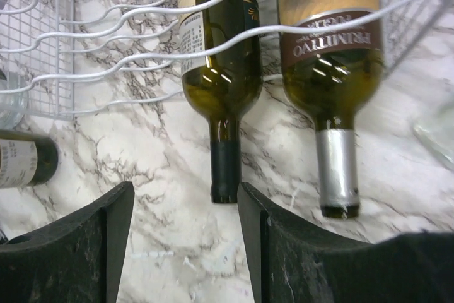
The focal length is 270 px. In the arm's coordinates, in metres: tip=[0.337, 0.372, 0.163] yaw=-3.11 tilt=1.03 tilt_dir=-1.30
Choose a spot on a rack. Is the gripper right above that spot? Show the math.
Rack: at (40, 58)
Going straight down, the gripper lands at: (231, 186)
Gap right in the image ≈ -0.299 m
Gap up in the image ≈ 0.191 m
Image right, in the arm's axes = (cos(yaw), sin(yaw)) = (cos(-3.11), sin(-3.11)) = (-1.000, -0.032)
Image up, in the arm's axes = (-sin(yaw), cos(yaw)) = (0.032, -1.000)
Move = gap right × image right + gap up × image up = -0.299 × (-1.000, -0.032) + 0.191 × (0.032, -1.000) = (0.305, -0.181) m
Goal = tip + move = (0.337, 0.372) + (0.305, -0.181) = (0.642, 0.191) m
Length of the move = √(0.305² + (-0.181)²) = 0.355 m
Lined up (within 0.02 m)? 0.355 ≥ 0.02, so no
